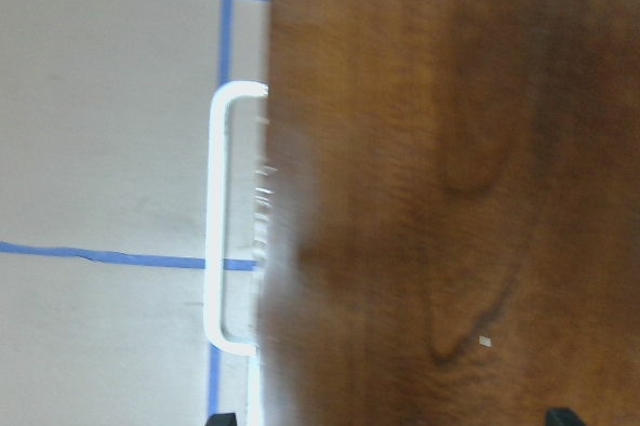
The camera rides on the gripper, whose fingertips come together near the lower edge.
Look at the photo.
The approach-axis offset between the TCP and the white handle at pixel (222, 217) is thirty-one centimetres.
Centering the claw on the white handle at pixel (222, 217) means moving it thirteen centimetres left and five centimetres up.
